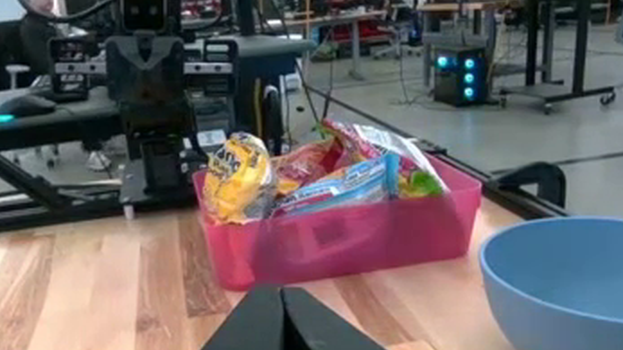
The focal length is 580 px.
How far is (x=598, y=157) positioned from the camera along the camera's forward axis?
3.735 meters

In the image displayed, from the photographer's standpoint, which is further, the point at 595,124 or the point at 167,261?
the point at 595,124

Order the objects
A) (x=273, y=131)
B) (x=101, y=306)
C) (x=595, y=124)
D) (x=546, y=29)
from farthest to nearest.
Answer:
(x=546, y=29) → (x=595, y=124) → (x=273, y=131) → (x=101, y=306)

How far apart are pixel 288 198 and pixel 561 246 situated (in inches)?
8.30

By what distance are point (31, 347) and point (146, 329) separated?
94 mm

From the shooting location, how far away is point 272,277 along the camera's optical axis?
51.9 centimetres

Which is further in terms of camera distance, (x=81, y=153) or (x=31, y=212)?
(x=81, y=153)

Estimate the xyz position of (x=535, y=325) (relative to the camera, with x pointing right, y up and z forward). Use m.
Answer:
(0.126, -0.087, 0.350)

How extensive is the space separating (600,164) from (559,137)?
23.24 inches

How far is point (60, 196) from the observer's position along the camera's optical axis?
2.363ft

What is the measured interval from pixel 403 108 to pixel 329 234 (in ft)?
15.996

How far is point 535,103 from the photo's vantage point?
5.145m

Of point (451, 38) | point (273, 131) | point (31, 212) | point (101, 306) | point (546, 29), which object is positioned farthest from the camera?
point (451, 38)

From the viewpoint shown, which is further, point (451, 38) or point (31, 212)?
point (451, 38)

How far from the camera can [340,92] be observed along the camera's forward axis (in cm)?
578.1

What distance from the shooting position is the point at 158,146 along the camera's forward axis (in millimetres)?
731

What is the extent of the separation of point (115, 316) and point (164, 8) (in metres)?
0.299

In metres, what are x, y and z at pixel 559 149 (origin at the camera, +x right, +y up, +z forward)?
(1.519, 0.147, 3.917)

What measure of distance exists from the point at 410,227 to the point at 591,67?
18.447 ft

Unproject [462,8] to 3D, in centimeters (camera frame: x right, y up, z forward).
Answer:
(119.7, 135.1, 508.4)

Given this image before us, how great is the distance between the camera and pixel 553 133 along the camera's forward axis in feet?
14.110

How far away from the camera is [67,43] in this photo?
0.548m

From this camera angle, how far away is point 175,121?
0.711 meters
